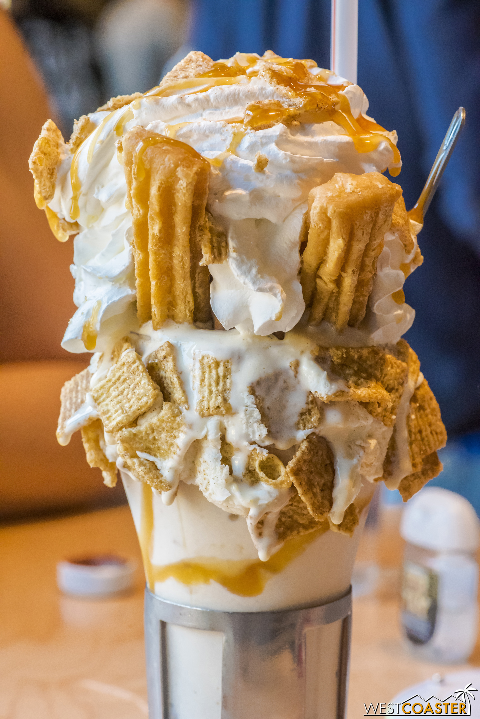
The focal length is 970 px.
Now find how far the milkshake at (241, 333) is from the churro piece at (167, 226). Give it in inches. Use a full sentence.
The distance of the churro piece at (167, 226) from the milkshake at (241, 333) is about 1.8 in.

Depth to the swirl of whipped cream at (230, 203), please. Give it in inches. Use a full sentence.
Looking through the camera, the swirl of whipped cream at (230, 203) is about 13.0 in away.

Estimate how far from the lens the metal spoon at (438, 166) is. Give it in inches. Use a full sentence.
The photo places the metal spoon at (438, 166) at a depth of 15.1 in.

